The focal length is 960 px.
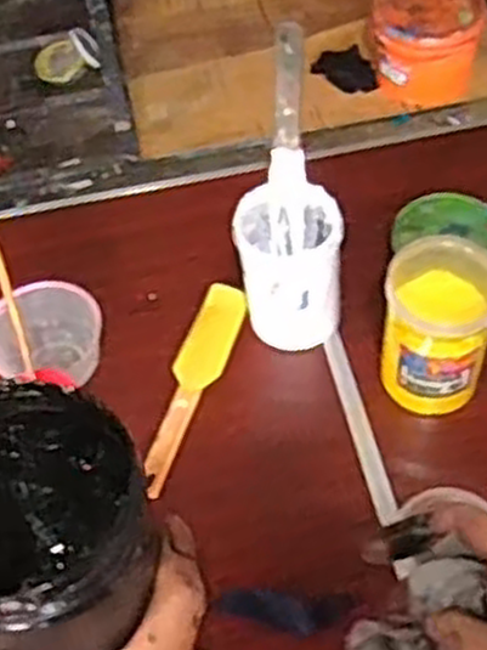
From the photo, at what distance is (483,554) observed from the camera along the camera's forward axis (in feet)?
1.307

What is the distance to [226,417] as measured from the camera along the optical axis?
94.2 centimetres

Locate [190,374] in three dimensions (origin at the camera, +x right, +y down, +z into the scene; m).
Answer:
(-0.053, 0.049, 0.956)

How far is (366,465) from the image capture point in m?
0.893

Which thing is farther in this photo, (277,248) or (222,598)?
(277,248)

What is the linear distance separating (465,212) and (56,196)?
1.138 m

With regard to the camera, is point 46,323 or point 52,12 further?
point 52,12

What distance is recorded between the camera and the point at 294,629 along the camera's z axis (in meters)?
0.807

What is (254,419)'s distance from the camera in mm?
947

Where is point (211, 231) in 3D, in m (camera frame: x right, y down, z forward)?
(-0.034, -0.100, 1.028)

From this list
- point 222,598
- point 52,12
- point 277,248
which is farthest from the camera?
point 52,12

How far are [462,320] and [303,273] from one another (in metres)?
0.149

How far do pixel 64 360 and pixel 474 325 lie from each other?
407 mm

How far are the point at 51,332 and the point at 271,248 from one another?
250 millimetres

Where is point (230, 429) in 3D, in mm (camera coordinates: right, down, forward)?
(-13, 101, 938)

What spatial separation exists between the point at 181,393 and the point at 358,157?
1.266 ft

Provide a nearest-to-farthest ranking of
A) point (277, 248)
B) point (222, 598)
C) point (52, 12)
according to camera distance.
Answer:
point (222, 598)
point (277, 248)
point (52, 12)

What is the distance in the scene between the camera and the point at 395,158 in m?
1.157

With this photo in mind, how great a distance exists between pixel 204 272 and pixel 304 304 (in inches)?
6.73

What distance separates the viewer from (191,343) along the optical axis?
38.43 inches

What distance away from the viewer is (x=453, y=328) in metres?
0.839

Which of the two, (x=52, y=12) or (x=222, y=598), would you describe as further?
(x=52, y=12)

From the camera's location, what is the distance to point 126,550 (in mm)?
366
